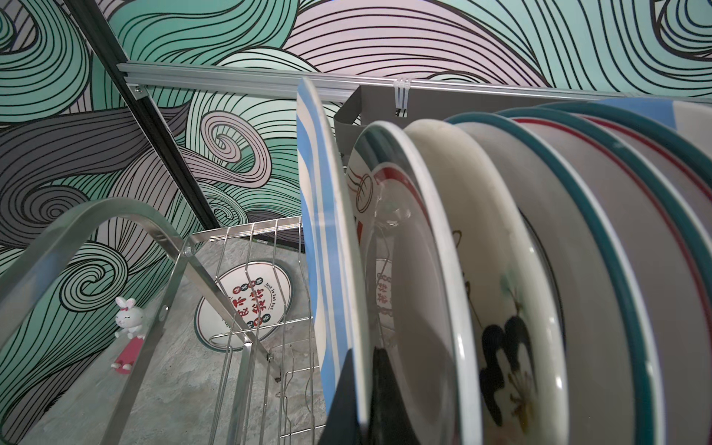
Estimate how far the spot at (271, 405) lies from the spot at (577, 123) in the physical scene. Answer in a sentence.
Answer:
Between the spot at (577, 123) and the spot at (271, 405), the distance is 522 millimeters.
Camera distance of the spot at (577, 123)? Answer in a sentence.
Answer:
The spot at (577, 123) is at a depth of 100 millimeters.
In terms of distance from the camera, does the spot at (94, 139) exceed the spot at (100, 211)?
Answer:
yes
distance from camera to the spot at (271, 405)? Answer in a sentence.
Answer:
The range from the camera to the spot at (271, 405) is 421 millimeters.
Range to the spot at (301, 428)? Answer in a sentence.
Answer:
In this image, the depth of the spot at (301, 428) is roughly 398 millimeters.
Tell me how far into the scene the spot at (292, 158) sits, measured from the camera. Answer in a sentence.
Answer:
From the viewpoint of this photo, the spot at (292, 158) is 529 millimeters away.
